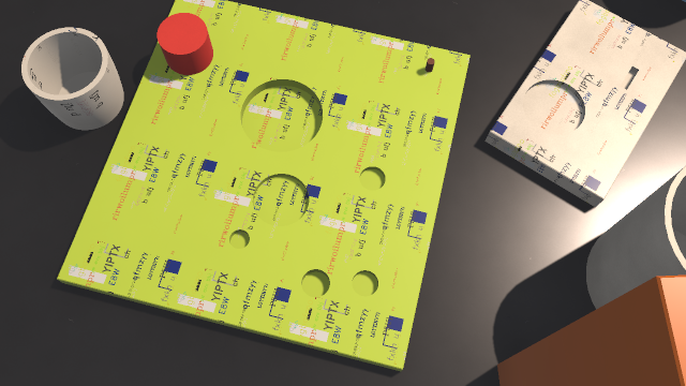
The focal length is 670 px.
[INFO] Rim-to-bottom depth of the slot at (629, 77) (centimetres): 0.5
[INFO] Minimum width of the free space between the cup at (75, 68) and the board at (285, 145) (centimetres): 0.8
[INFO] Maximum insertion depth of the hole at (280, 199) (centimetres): 0.4
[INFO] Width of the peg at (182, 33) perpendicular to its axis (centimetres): 3.2
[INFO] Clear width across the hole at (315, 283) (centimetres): 1.7
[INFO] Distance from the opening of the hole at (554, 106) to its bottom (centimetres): 0.4
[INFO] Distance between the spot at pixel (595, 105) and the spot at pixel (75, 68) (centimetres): 34.7
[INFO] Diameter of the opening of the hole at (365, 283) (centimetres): 1.6
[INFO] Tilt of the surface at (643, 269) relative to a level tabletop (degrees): 90
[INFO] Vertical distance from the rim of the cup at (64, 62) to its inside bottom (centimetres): 4.2
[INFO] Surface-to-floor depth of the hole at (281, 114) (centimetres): 0.9
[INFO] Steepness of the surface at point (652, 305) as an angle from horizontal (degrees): 90
